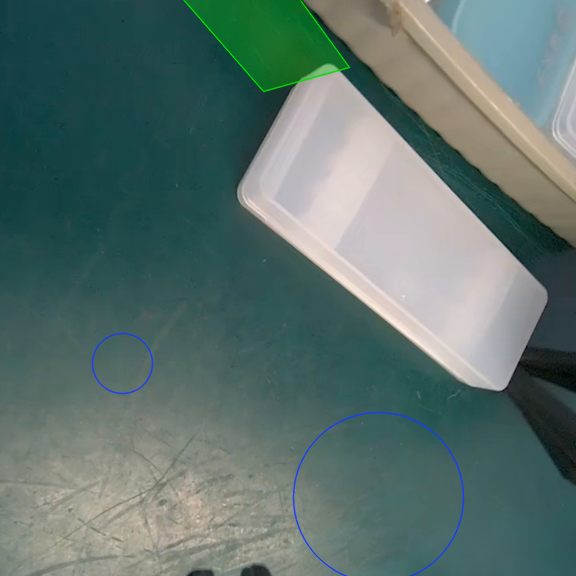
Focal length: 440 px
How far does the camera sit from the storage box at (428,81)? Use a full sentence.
The depth at the storage box at (428,81) is 20.6 cm.
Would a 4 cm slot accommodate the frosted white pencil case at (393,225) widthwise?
No
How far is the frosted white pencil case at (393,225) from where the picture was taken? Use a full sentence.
The depth at the frosted white pencil case at (393,225) is 22.9 cm.
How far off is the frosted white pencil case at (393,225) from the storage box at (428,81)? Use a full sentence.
The Euclidean distance from the storage box at (428,81) to the frosted white pencil case at (393,225) measures 6.4 cm.
